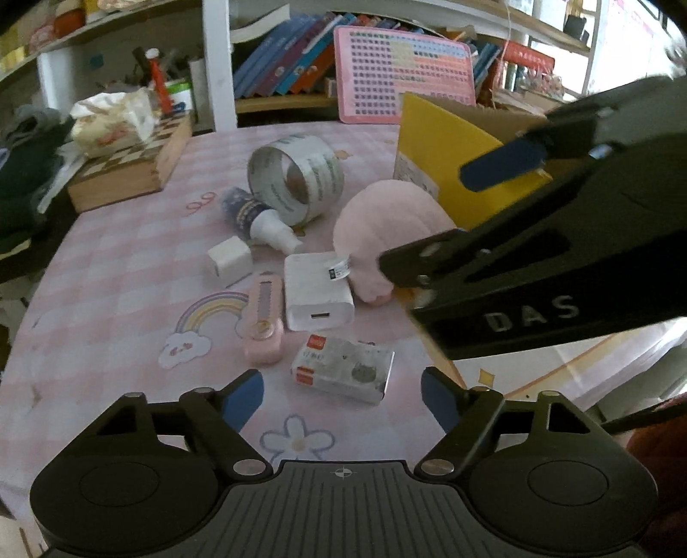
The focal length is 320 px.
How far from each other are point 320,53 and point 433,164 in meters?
0.470

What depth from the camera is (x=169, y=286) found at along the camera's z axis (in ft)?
0.781

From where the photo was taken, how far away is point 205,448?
6.5cm

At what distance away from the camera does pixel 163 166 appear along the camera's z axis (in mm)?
352

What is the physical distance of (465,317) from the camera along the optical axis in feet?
0.212

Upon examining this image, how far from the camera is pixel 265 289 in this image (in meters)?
0.220

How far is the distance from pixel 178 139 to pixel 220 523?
0.535 meters

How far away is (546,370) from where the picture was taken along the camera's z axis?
0.199 m

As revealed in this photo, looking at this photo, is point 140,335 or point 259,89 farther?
point 259,89

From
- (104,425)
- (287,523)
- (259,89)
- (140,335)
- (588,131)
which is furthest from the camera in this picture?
(259,89)

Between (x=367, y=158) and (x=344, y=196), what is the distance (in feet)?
0.410

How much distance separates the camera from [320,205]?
0.890ft

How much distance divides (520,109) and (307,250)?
1.982 ft

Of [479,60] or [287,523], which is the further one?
[479,60]

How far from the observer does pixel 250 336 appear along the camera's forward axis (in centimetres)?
19.1

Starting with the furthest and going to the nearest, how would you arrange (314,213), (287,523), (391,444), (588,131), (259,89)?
(259,89) → (314,213) → (391,444) → (588,131) → (287,523)

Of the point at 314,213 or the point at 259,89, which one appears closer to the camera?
the point at 314,213

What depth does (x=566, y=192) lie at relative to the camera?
0.063 metres

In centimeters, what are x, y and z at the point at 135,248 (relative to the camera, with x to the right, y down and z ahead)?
(-21.1, -4.8, 27.2)

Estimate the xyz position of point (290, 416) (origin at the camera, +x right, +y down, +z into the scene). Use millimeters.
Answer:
(-32, 69, 174)

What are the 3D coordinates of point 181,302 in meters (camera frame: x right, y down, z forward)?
(-0.128, 0.005, 0.228)

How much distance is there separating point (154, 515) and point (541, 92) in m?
0.929

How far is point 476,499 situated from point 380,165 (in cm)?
42.2
